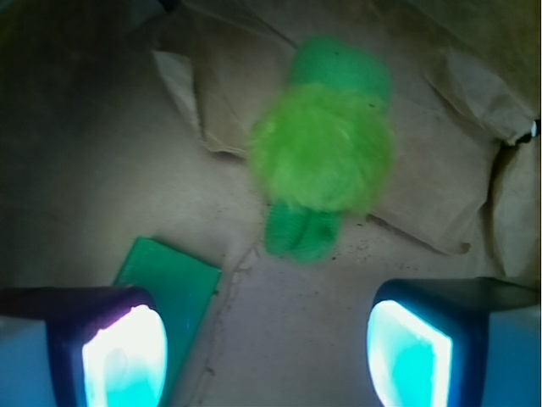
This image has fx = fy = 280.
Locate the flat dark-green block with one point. <168, 283>
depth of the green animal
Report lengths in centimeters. The picture puts the green animal at a depth of 7.7 cm.
